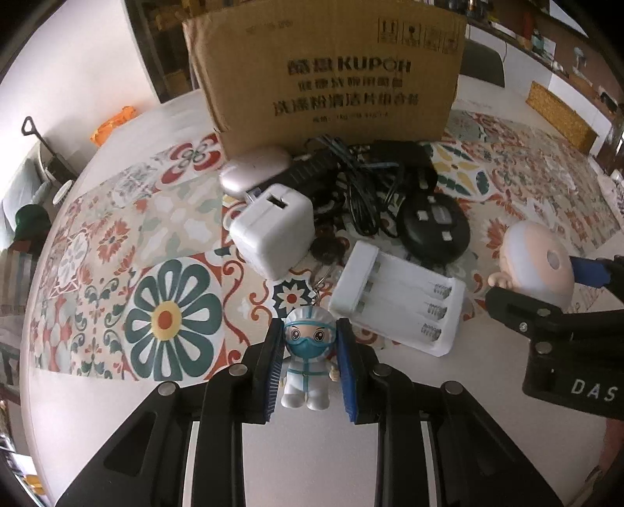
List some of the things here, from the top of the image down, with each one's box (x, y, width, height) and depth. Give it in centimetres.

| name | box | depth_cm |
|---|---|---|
| coiled black cable | [316, 135, 89, 103] | 16.5 |
| pink computer mouse | [219, 146, 73, 54] | 16.9 |
| white power adapter | [230, 184, 85, 96] | 11.9 |
| white battery charger | [329, 241, 136, 115] | 13.2 |

